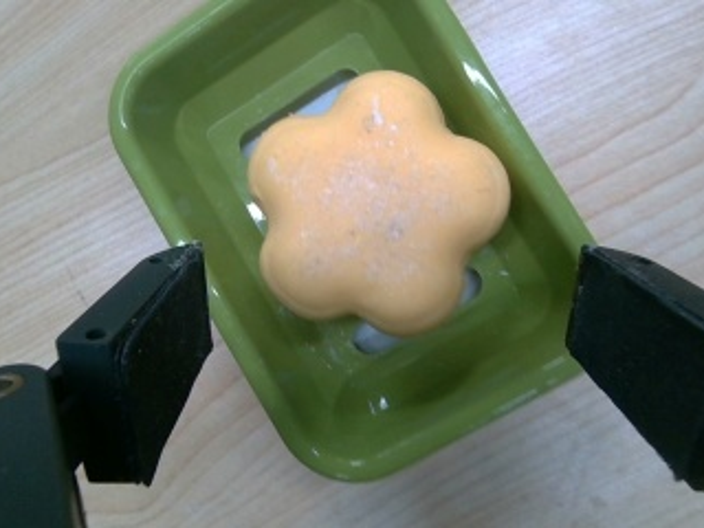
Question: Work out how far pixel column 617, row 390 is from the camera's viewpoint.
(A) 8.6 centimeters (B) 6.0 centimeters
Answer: (A)

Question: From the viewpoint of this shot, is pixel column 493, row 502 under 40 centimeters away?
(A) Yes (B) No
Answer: (A)

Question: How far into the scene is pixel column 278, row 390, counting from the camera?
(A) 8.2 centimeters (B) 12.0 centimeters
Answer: (B)

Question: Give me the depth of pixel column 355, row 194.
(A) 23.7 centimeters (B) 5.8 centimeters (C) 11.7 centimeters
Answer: (C)

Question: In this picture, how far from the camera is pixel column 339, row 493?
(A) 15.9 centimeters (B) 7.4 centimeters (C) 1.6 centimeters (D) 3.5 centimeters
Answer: (A)

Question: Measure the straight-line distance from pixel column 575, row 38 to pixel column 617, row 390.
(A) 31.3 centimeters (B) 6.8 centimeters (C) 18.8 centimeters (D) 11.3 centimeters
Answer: (D)

